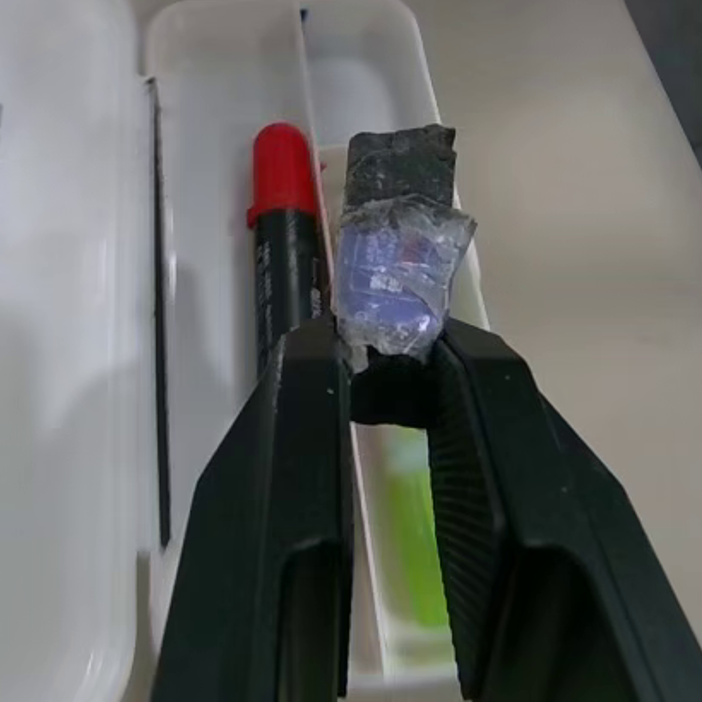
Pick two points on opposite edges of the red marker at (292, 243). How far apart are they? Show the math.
True size ≈ 1.9 cm
Edge pixels: (254, 246), (322, 241)
Apparent size = √((322 − 254)² + (246 − 241)²) = 68 px
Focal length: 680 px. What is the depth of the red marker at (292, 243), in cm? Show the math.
Depth = focal length × true size ÷ apparent size = 680 × 1.9 ÷ 68 = 19.0 cm
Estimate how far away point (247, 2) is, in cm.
21.3
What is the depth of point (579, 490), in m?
0.065
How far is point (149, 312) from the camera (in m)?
0.178
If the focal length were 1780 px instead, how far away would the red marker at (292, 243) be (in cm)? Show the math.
Depth = focal length × true size ÷ apparent size = 1780 × 1.9 ÷ 68 = 49.7 cm
